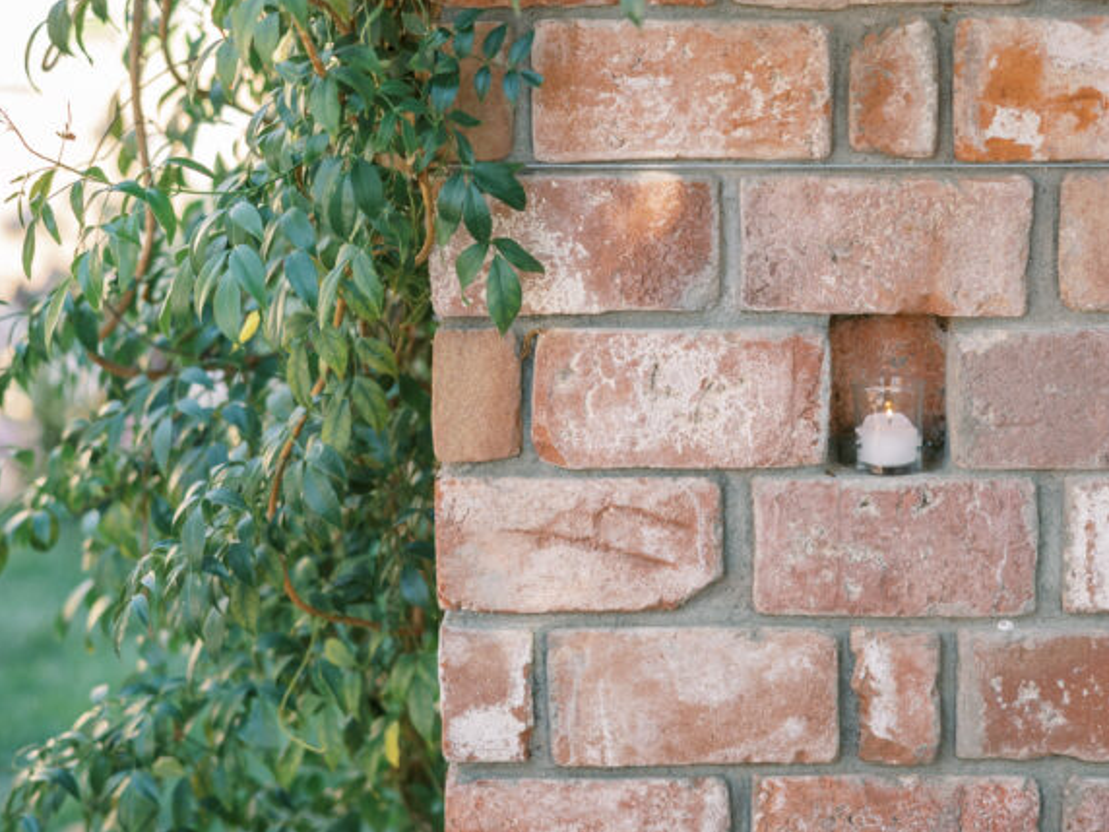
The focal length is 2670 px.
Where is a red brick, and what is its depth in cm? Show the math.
Position in the image: (681, 92)
Edge pixels: (538, 92), (828, 92)
Apparent span = 828 − 538 = 290 px
True span ≈ 20.3 cm
Distance from the camera = focal length × true span ÷ apparent span = 2670 × 20.3 ÷ 290 = 186.9 cm
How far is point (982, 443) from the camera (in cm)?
189.5
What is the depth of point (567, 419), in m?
1.900
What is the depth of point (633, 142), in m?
1.870
